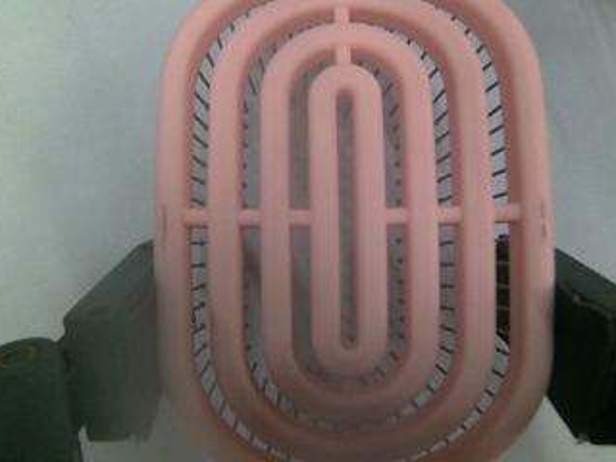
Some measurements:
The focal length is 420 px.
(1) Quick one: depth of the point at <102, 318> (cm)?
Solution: 6.1 cm
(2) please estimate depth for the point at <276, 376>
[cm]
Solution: 7.5 cm
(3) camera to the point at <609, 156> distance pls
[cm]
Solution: 11.7 cm
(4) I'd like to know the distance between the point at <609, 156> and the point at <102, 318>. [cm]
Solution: 13.1 cm
